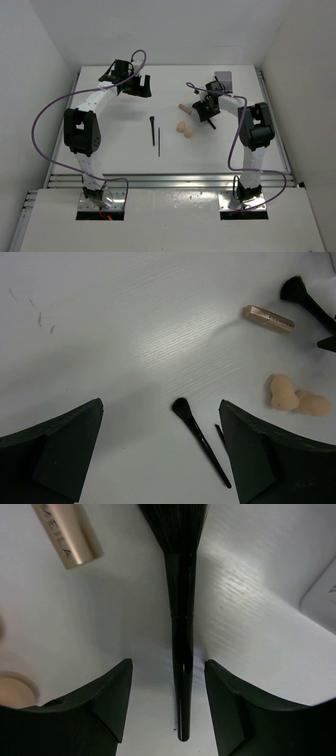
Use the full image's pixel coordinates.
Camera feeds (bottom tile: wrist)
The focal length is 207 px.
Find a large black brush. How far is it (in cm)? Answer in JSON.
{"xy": [179, 608], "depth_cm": 12.8}
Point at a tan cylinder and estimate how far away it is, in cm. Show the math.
Location: (66, 535)
Opposite edges: (49, 538), (88, 519)
Size in the image = √((88 - 49)² + (538 - 519)²) = 43 px
Actual size ≈ 2.3 cm
Distance = focal length · actual size / size in the image = 207 · 2.3 / 43 = 11.1 cm
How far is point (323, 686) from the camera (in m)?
0.163
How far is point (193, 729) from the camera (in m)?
0.183
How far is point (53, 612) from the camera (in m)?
0.138
